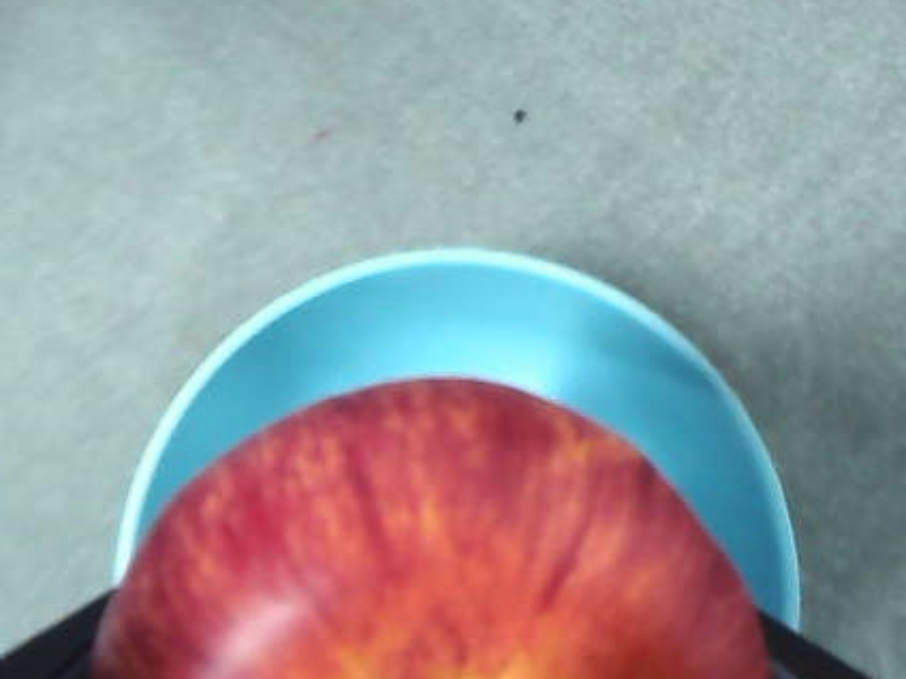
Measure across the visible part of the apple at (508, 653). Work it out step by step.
Physical size ≈ 6.5 cm
Endpoints: (95, 653), (766, 653)
Size in the image = 766 − 95 = 671 px
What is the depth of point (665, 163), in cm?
22.8
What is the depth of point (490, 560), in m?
0.08
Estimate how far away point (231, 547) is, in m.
0.08
